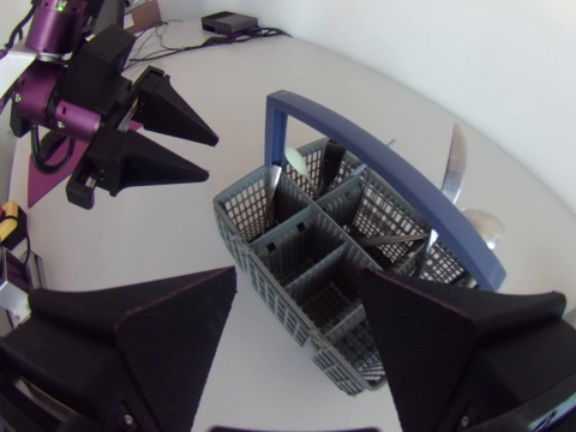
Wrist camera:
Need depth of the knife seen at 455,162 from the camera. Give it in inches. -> about 7.6 in
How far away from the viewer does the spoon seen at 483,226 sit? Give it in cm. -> about 19.7 cm
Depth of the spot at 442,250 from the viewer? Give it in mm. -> about 226 mm
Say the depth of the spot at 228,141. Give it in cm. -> about 47.2 cm
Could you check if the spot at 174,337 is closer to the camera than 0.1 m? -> yes
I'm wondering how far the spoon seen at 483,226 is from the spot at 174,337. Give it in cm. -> about 24.3 cm
